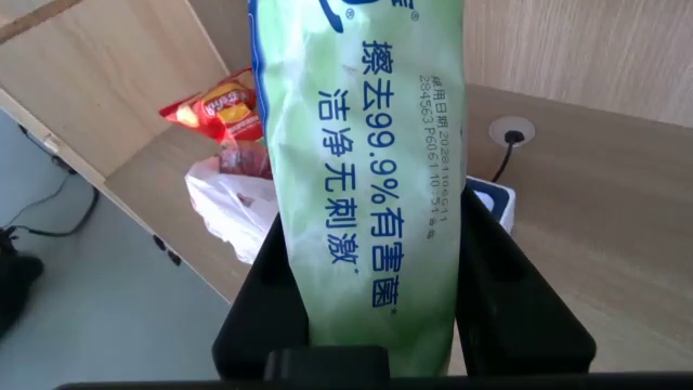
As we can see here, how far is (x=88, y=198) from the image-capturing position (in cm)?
192.1

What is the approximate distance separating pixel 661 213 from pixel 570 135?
5.60 inches

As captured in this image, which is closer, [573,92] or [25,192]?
[573,92]

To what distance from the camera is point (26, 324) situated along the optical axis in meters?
1.478

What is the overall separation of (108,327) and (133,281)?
199 mm

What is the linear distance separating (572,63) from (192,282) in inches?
56.48

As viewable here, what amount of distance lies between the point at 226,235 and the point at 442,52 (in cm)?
41.4

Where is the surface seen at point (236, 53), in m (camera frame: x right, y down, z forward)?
(-0.230, -0.296, 0.746)

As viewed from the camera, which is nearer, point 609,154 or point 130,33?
point 609,154

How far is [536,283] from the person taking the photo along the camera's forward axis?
78 millimetres

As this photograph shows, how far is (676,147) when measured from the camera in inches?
16.09

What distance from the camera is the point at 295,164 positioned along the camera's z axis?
7.3cm

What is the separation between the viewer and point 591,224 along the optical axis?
38.2 centimetres

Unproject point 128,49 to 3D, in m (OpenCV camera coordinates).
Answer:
(-0.381, -0.254, 0.618)

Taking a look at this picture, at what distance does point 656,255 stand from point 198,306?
54.33 inches

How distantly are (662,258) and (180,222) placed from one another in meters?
0.593

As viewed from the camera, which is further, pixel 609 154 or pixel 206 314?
pixel 206 314

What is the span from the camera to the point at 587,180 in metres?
0.418

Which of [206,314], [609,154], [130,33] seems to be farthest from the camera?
[206,314]

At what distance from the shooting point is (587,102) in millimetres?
452

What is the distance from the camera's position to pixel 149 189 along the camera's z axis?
2.005 ft

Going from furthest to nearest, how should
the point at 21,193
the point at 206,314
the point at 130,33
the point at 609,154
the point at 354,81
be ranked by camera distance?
the point at 21,193
the point at 206,314
the point at 130,33
the point at 609,154
the point at 354,81

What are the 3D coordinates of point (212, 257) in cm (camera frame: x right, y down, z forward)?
(-18.0, 8.6, 48.1)
